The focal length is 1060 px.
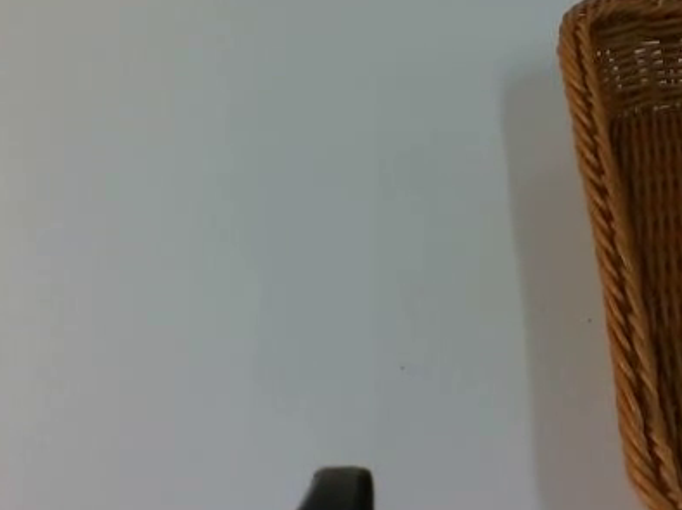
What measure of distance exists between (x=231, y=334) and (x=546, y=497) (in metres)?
0.155

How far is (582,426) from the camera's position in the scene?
1.435ft

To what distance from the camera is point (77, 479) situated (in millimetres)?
436

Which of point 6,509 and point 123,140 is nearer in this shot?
point 6,509

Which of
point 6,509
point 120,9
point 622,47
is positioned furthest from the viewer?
point 120,9

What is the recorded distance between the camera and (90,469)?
0.438 m

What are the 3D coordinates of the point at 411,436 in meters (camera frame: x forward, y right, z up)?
(0.439, 0.029, -0.075)

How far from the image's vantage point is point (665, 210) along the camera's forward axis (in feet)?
1.621

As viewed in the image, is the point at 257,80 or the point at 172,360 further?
the point at 257,80

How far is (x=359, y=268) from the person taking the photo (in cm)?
49.6

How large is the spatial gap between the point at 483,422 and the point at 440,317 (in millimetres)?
56

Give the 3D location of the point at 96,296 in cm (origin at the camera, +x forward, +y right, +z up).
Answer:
(49.3, -11.1, -1.9)

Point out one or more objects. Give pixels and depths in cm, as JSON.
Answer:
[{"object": "basket", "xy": [610, 248], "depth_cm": 41.5}]

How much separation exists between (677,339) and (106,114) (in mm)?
314

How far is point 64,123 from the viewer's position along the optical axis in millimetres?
566

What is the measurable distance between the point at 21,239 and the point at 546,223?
0.251 m

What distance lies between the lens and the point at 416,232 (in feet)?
1.664

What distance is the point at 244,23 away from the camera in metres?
0.613
